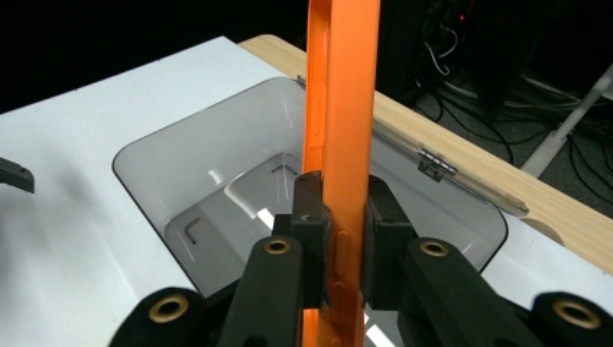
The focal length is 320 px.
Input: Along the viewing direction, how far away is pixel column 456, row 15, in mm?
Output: Its depth is about 1583 mm.
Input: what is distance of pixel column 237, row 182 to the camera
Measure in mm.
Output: I'd say 339 mm.
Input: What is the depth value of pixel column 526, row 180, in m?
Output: Close to 0.372 m.
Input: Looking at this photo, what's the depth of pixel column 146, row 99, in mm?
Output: Somewhere near 439 mm.
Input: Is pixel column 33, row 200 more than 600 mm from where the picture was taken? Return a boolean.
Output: False
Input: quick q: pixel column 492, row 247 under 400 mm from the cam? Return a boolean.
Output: True
